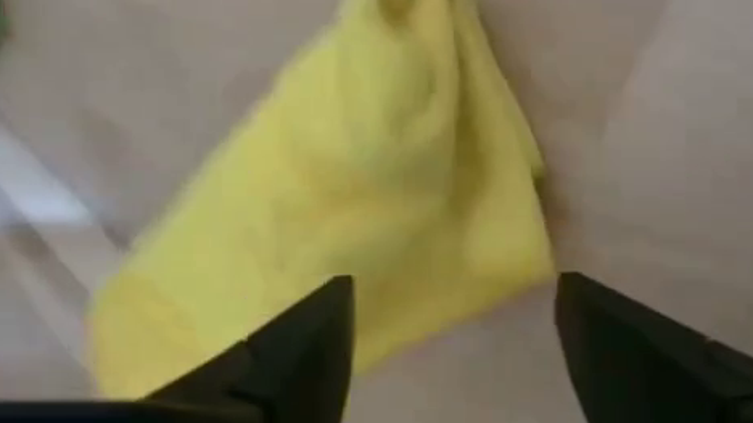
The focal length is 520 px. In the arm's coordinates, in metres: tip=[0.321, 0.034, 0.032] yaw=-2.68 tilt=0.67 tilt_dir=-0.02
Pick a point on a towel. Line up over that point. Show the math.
Towel: pixel (372, 187)
Going straight down, the gripper lands at: (522, 268)
Gap right in the image: about -0.035 m
Gap up in the image: about 0.021 m
Image right, in the arm's axes = (cos(yaw), sin(yaw)) = (cos(-2.68), sin(-2.68)) = (-0.895, -0.445)
Image up, in the arm's axes = (-sin(yaw), cos(yaw)) = (0.445, -0.895)
Move = gap right * image right + gap up * image up = -0.035 * (-0.895, -0.445) + 0.021 * (0.445, -0.895) = (0.041, -0.003) m
New position = tip + move = (0.321, 0.034) + (0.041, -0.003) = (0.362, 0.031) m
Length of the move = sqrt(0.041^2 + (-0.003)^2) = 0.041 m
Lined up already (within 0.02 m)? 0.041 >= 0.02, so no
